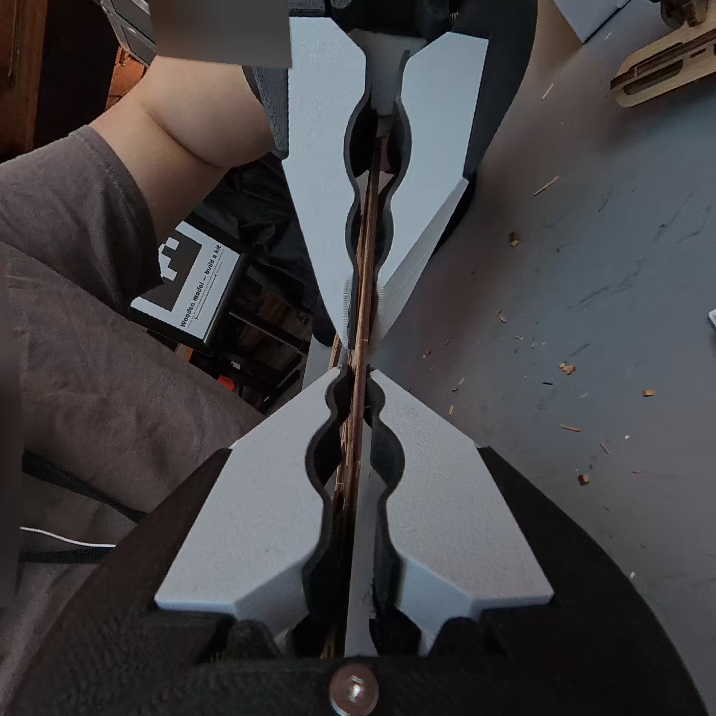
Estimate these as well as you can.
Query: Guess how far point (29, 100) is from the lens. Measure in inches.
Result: In camera coordinates, point (29, 100) has a depth of 191.9 inches.
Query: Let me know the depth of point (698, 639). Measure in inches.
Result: Point (698, 639) is at a depth of 3.2 inches.
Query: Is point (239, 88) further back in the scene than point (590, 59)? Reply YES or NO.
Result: YES.
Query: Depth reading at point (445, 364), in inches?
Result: The range from the camera to point (445, 364) is 8.2 inches.
